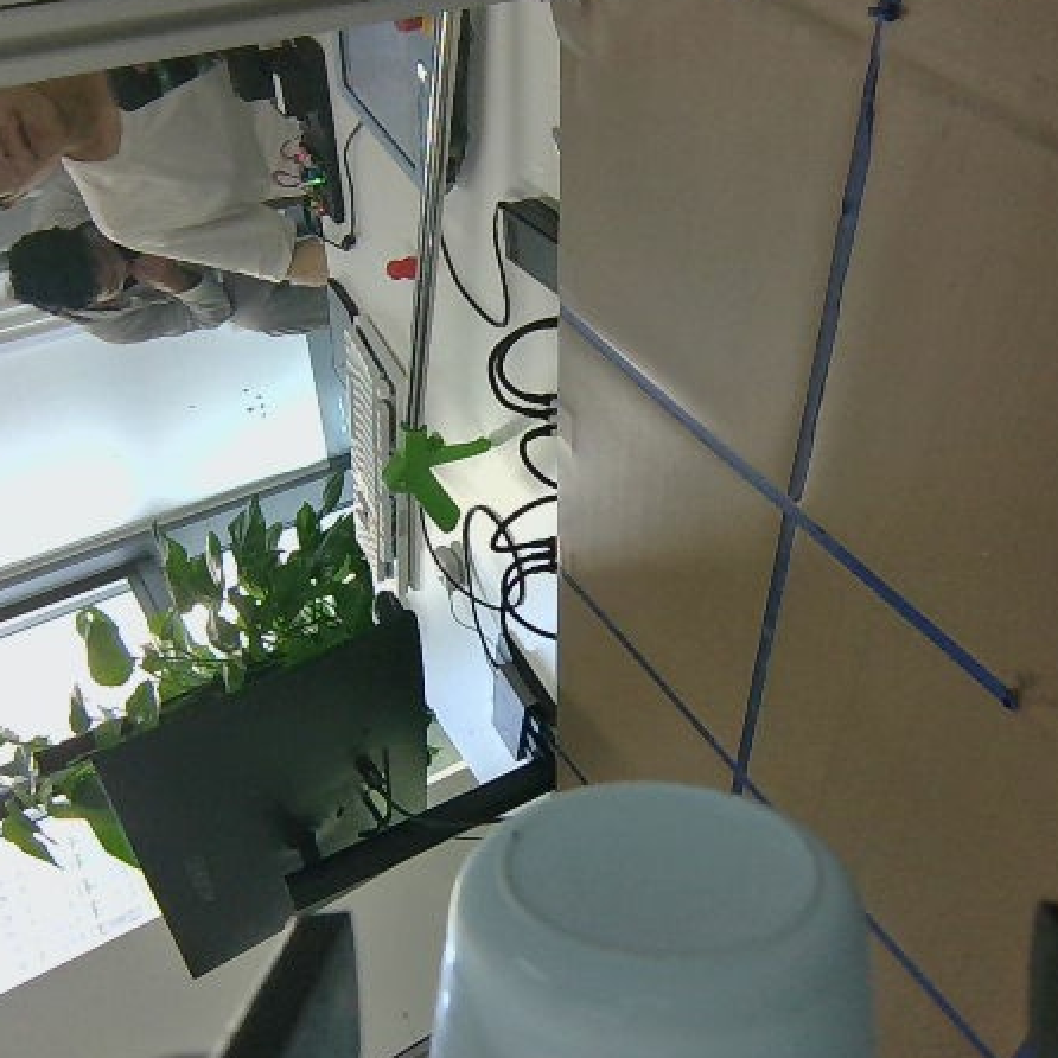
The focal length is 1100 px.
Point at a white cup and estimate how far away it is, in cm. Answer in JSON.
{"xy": [660, 942], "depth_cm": 14.5}
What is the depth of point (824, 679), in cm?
62.7
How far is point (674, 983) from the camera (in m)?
0.14
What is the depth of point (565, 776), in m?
1.07
